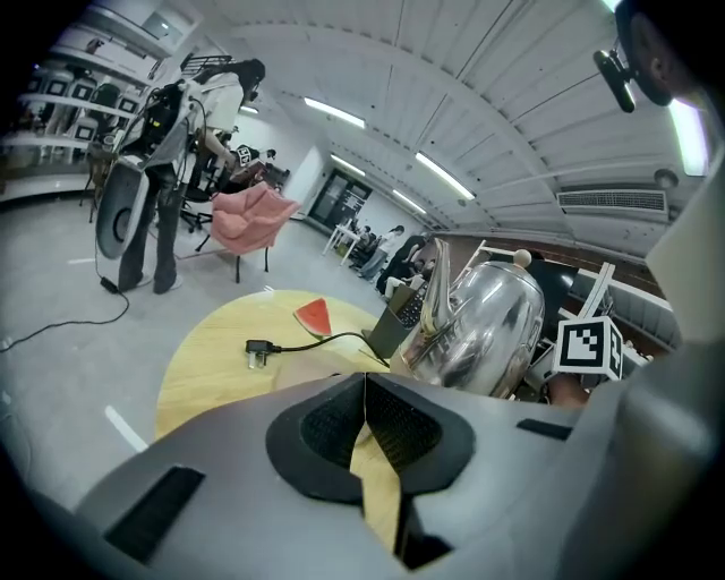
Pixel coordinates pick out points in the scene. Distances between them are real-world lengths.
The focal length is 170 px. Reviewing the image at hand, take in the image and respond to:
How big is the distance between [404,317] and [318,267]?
9.136 feet

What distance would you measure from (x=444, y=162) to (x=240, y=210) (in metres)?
3.38

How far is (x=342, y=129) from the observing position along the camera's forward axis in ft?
10.74

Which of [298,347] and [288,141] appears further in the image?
[288,141]

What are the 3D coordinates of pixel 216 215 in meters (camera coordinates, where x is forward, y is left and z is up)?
(1.207, 1.326, 0.661)

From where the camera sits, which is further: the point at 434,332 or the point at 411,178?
the point at 411,178

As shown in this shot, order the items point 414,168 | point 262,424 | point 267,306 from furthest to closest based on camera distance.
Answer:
point 414,168 → point 267,306 → point 262,424

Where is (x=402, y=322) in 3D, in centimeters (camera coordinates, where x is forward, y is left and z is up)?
(39.9, -9.5, -8.1)

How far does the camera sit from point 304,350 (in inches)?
10.00

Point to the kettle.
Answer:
(491, 329)

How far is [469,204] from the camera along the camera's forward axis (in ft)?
10.57

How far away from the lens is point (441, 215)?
504.3 centimetres

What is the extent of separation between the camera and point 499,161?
169.3cm

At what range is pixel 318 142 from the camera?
390.5cm

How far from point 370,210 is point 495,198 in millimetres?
3543

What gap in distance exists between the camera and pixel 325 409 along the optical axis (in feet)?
0.22

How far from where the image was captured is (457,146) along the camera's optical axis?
6.582 ft

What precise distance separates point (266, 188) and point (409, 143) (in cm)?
278.5
